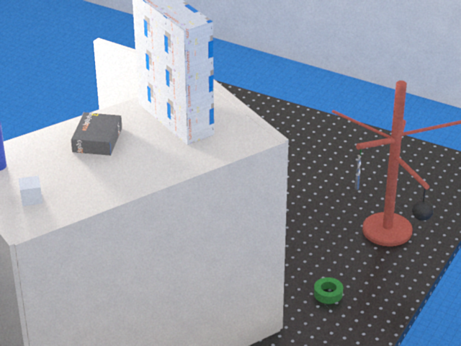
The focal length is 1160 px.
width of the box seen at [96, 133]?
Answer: 0.07 metres
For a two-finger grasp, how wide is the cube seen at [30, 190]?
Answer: 0.03 metres
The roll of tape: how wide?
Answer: 0.06 metres
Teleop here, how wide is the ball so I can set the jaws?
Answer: 0.04 metres
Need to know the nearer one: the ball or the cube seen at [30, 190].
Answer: the cube
